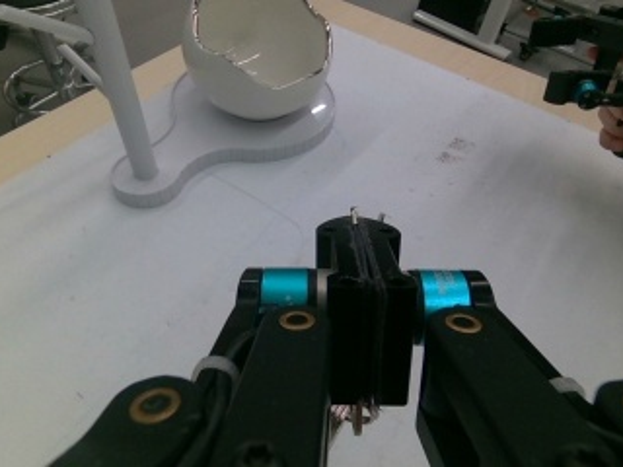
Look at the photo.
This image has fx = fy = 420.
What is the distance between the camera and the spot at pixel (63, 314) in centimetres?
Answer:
28.7
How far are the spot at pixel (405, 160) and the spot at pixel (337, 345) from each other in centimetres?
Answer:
35.7
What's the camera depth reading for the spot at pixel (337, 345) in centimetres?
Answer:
8.5
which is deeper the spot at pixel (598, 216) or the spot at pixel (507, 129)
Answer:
spot at pixel (507, 129)
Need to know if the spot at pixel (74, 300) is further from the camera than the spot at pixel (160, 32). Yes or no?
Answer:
No
